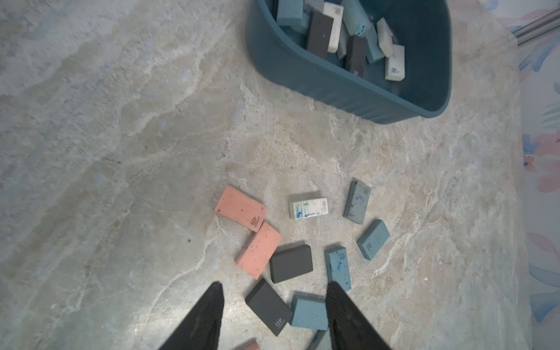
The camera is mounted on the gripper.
Q: With 6.8 centimetres more along my pointing direction, would I still be short of the black eraser? Return a boolean.
A: False
Q: How much further along its pointing direction must the tool tip go to reach the level of the loose erasers? Round it. Don't use digits.
A: Eight centimetres
Q: You're looking through the wrist camera. How would you move to aim straight at the black eraser? Round it. Don't use digits.
A: One centimetre left and nine centimetres down
Q: Looking down from my wrist, is the loose erasers off to my left? Return a boolean.
A: False
